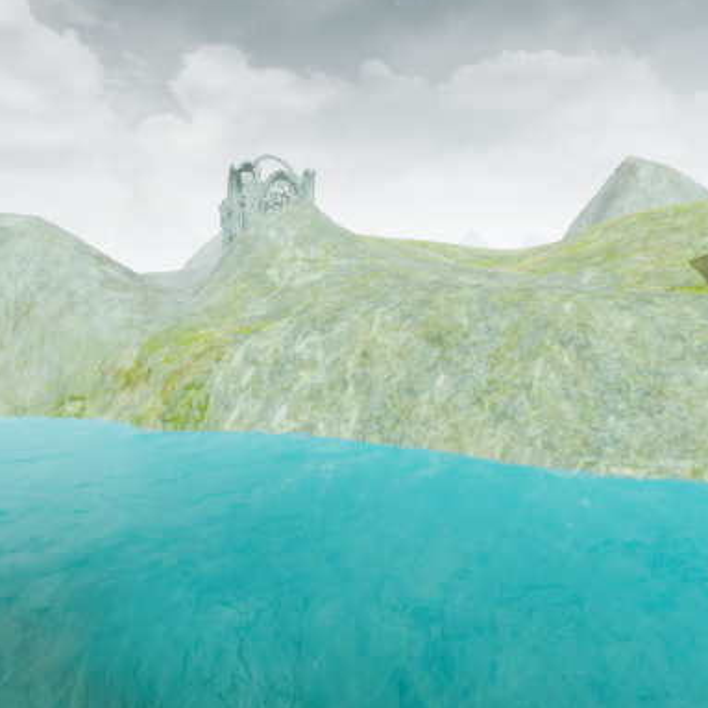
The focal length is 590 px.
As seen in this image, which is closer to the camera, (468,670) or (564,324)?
(468,670)

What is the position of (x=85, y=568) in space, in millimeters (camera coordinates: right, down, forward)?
(-7505, 6003, 15638)

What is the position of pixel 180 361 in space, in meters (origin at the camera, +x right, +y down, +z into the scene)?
(-6.16, 0.30, 20.41)

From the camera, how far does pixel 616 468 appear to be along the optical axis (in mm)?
12956

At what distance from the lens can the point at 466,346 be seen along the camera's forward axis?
55.0 ft

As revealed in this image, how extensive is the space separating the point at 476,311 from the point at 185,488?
9.95 meters

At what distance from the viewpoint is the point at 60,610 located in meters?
15.1

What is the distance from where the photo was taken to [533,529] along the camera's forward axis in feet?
41.3

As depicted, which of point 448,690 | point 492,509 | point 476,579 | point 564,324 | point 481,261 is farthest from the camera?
point 481,261

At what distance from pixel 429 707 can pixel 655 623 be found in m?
4.22

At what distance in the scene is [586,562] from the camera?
38.4 ft

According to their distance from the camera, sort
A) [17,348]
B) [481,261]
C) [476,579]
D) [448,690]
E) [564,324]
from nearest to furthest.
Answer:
[448,690] → [476,579] → [564,324] → [17,348] → [481,261]

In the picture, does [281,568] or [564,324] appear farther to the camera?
[564,324]

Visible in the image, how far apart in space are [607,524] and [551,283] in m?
12.9

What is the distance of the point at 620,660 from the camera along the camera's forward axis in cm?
1016

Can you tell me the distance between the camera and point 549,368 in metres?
15.4

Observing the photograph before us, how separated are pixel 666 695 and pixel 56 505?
16.3 m

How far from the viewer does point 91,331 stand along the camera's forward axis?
74.0 feet

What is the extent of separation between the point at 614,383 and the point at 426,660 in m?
8.01

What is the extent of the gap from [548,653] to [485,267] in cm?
1951

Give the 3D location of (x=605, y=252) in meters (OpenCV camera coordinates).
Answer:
(10.29, -4.11, 25.69)

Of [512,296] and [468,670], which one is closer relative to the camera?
[468,670]

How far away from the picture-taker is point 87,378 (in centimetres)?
2174
